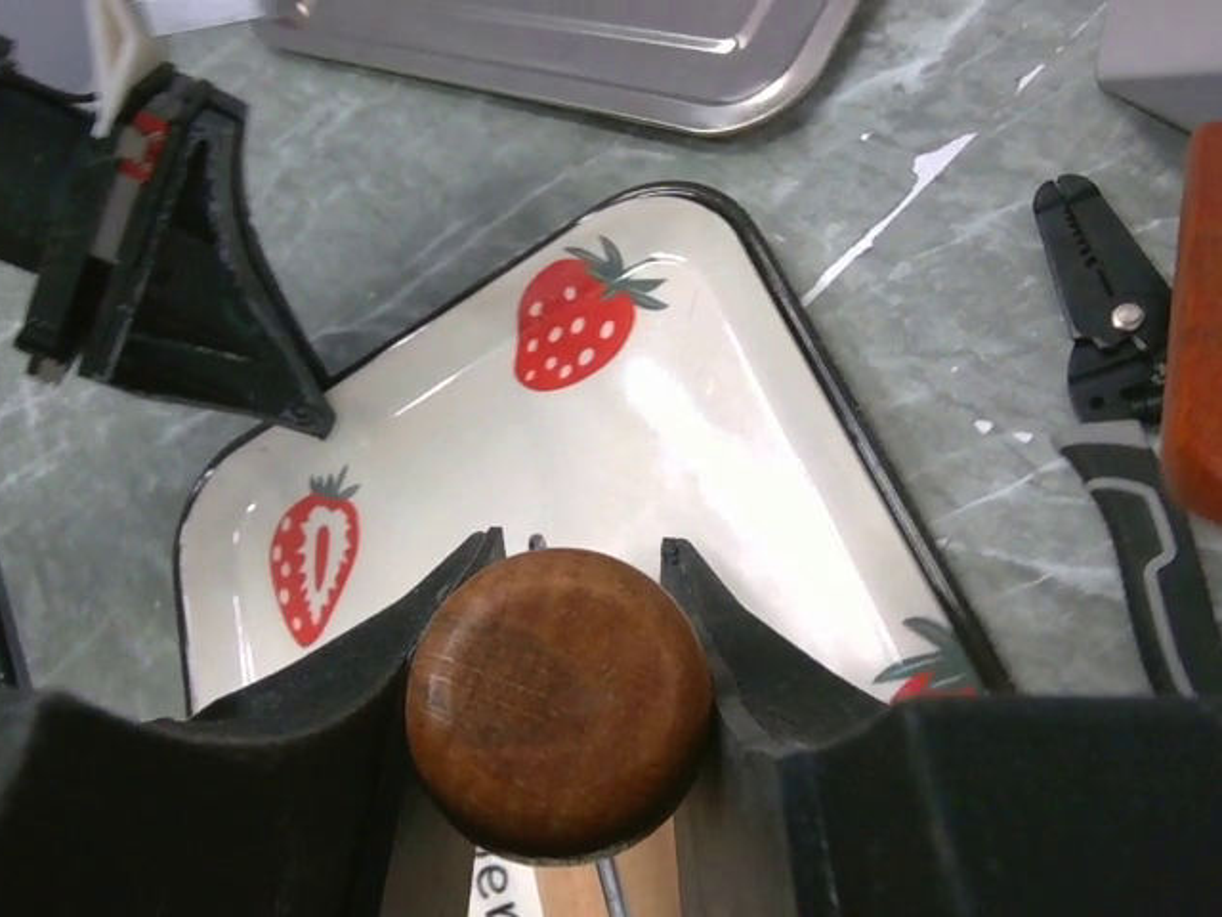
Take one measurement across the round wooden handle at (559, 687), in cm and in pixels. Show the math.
Actual size ≈ 2.9 cm
Endpoints: (559, 549), (559, 860)
Apparent size = 860 − 549 = 311 px
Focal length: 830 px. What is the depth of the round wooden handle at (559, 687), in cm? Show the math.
Distance = focal length × actual size ÷ apparent size = 830 × 2.9 ÷ 311 = 7.7 cm
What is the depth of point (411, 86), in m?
0.390
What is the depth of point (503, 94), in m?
0.356
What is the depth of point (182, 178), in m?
0.256
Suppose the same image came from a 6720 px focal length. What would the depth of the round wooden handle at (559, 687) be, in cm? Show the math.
Distance = focal length × actual size ÷ apparent size = 6720 × 2.9 ÷ 311 = 62.7 cm
